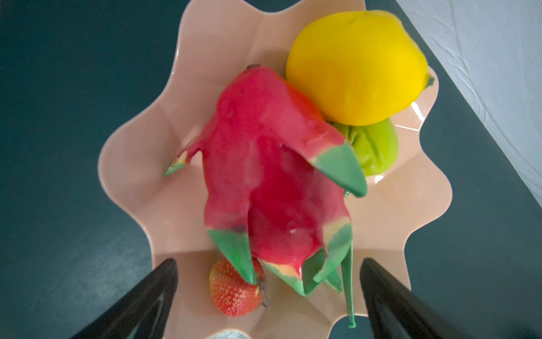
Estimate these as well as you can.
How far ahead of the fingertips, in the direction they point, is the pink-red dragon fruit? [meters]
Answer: Approx. 0.02 meters.
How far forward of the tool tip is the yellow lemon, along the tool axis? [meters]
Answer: 0.05 meters along the approach axis.
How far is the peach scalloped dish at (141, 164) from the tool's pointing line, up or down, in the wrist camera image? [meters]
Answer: 0.04 meters up in the wrist view.
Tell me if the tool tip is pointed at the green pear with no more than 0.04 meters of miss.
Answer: no
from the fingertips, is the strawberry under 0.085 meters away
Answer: yes
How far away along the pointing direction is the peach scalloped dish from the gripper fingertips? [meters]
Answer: Estimated 0.04 meters.
